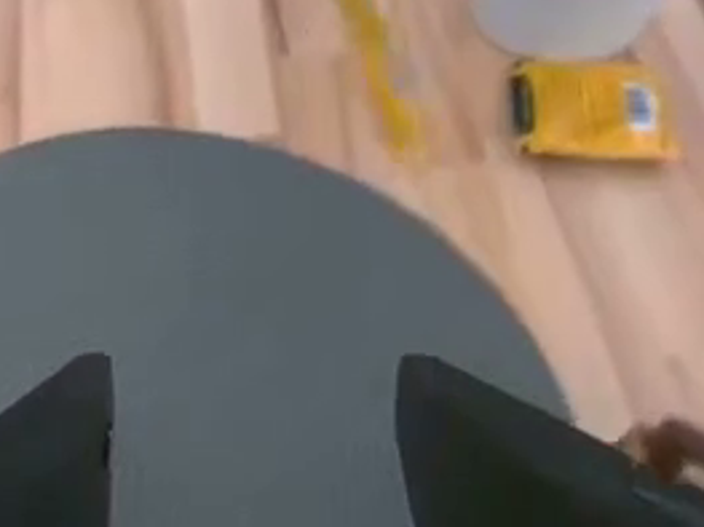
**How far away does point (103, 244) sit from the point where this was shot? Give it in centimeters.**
39.8 centimetres

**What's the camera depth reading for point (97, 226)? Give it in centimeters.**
40.3 centimetres

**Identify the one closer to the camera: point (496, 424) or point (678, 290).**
Point (496, 424)

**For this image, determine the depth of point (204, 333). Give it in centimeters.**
38.1 centimetres

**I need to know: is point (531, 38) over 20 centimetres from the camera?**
Yes

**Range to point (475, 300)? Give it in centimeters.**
40.1 centimetres

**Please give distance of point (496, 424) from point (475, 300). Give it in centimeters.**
31.6 centimetres

